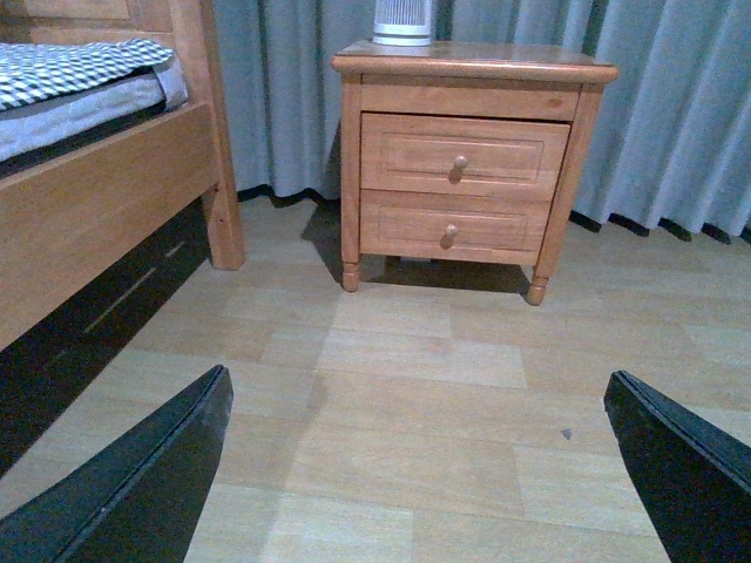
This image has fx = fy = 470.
the drawer located at column 413, row 153 longest dimension (m) ... 0.36
farther from camera (the checked cover vs the drawer located at column 413, row 153) ... drawer
object width the drawer located at column 413, row 153 (m) ... 0.14
d(the checked cover located at column 38, row 73, the drawer located at column 413, row 153) (m) ... 0.57
